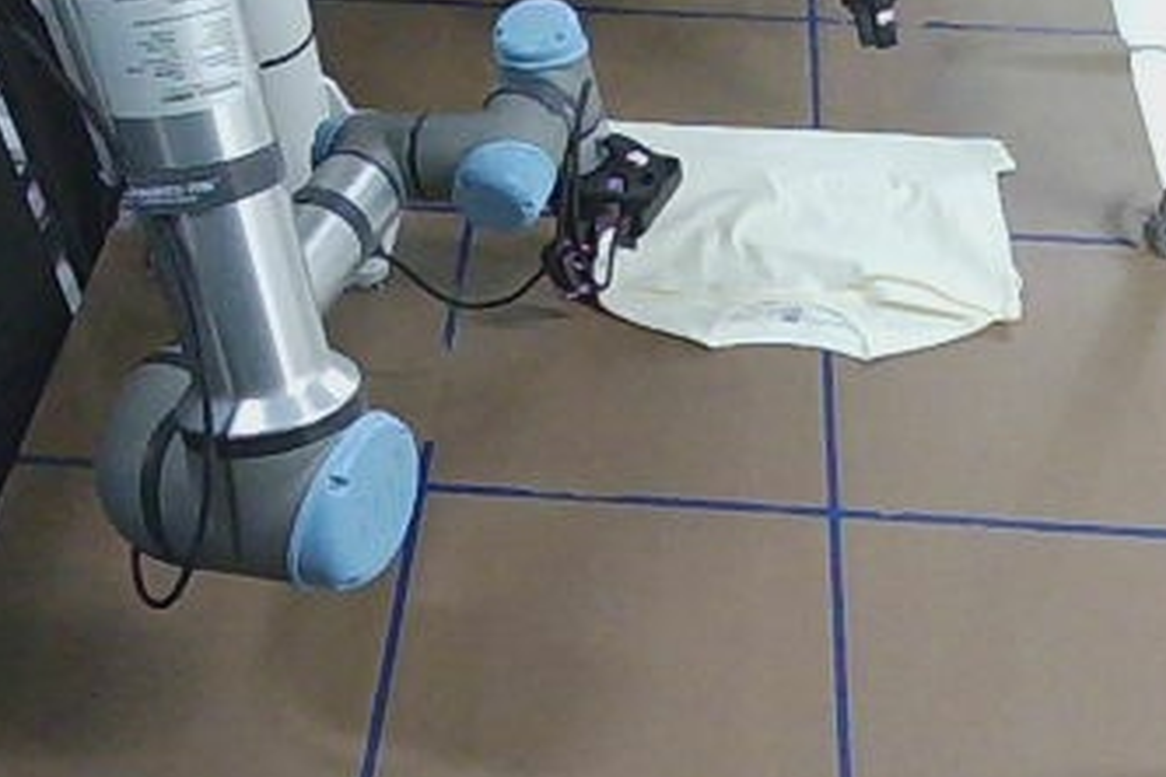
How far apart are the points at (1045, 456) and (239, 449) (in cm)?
83.1
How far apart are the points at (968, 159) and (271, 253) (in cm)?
102.2
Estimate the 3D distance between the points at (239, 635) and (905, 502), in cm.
63.3
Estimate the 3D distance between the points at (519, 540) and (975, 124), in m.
0.818
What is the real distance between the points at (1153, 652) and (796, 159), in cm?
69.6
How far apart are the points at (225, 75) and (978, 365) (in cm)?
89.3
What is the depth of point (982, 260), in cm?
140.8
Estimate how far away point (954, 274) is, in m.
1.406
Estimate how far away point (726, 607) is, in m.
1.175
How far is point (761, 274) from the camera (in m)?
1.410
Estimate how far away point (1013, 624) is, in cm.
116.6
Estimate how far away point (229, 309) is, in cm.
74.2
